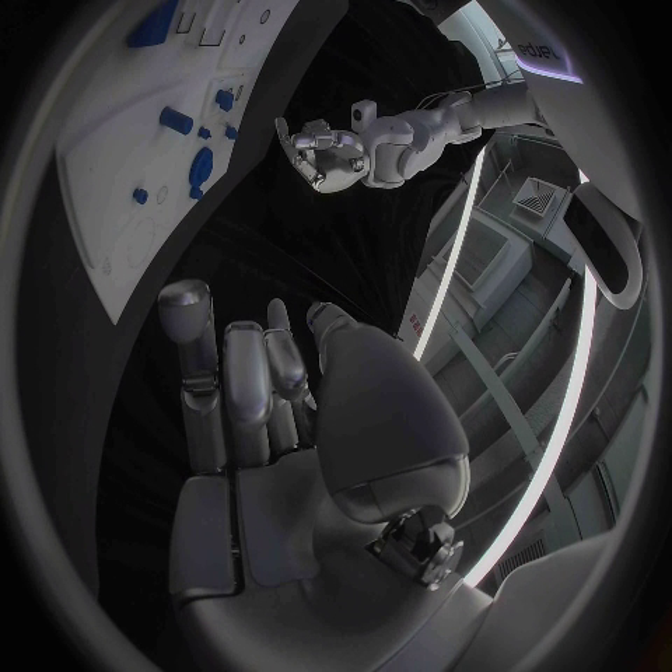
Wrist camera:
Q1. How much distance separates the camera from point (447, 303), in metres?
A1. Approximately 2.255 m.

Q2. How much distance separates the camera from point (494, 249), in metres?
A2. Approximately 1.790 m.

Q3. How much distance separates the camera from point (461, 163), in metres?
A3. Approximately 0.865 m.

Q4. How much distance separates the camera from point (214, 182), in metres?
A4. Approximately 0.279 m.

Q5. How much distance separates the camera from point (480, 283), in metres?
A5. Approximately 1.928 m.

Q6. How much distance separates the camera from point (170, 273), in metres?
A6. Approximately 0.263 m.

